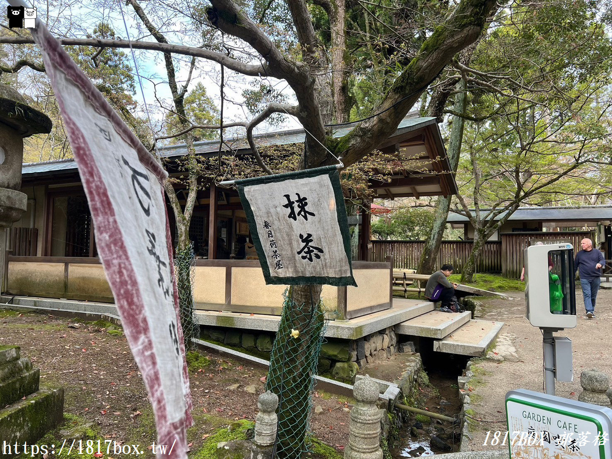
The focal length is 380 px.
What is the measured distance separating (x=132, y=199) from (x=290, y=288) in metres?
3.06

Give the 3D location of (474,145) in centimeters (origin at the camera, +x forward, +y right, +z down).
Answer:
(1908, 837, -416)

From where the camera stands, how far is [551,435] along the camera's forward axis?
9.49ft

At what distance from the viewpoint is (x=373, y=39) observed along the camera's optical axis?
1389cm

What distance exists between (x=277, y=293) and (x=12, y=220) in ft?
18.4

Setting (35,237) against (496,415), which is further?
(35,237)

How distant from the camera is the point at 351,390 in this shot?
6.61 meters

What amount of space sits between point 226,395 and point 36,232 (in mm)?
11811

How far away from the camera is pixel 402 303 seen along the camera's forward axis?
12047 mm

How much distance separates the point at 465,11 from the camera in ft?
13.7

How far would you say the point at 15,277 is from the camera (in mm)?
11070

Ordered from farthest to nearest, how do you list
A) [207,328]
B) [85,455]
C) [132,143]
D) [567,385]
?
[207,328] → [567,385] → [85,455] → [132,143]

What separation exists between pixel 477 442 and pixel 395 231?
21.4 metres

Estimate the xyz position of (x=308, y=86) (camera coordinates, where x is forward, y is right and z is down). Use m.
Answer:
(4.05, 0.03, -1.50)

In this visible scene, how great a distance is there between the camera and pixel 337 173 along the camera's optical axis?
12.0ft

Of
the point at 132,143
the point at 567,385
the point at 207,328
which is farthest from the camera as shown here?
the point at 207,328

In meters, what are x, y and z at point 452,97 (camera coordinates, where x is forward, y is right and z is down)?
(18.86, 7.18, -6.45)

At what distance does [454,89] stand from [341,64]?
22.9ft

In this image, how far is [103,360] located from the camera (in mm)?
6344

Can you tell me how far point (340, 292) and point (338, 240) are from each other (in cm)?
417

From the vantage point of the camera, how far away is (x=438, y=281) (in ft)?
38.4

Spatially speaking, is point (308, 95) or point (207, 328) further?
point (207, 328)

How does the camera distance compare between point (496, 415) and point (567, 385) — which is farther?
point (567, 385)
